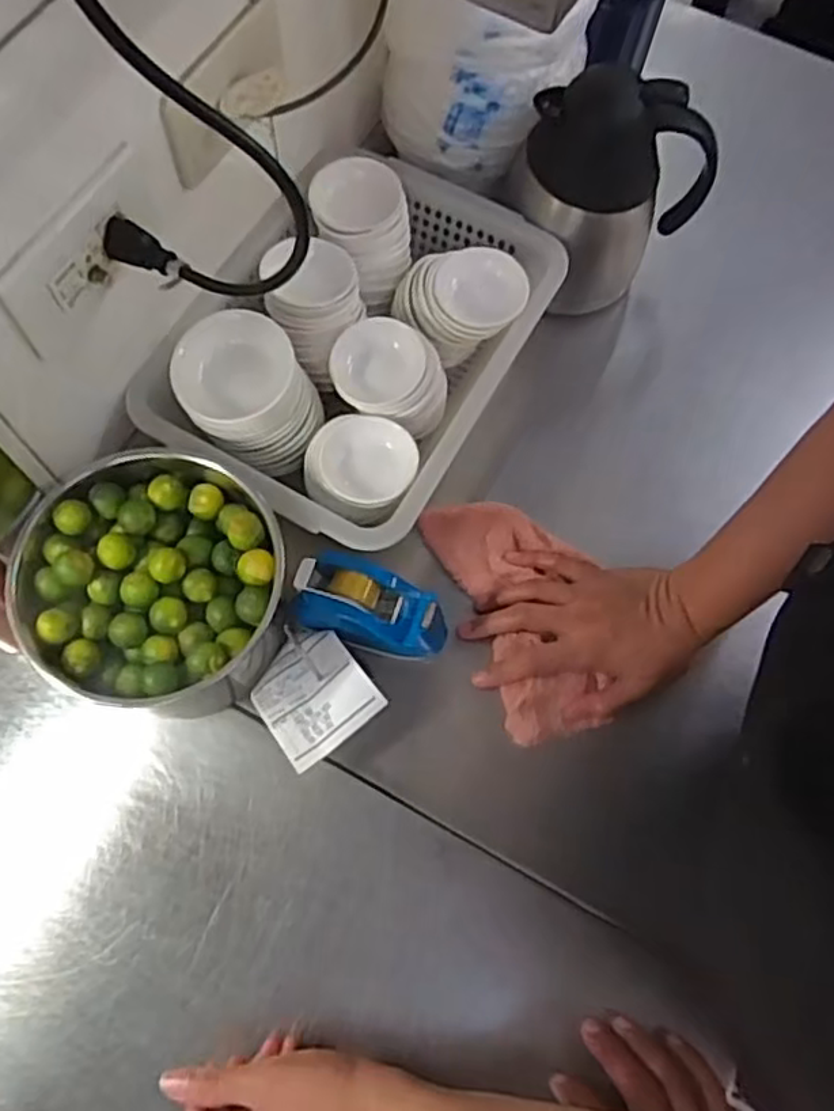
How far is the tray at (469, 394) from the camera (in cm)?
65.2
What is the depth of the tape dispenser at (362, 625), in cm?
60.7
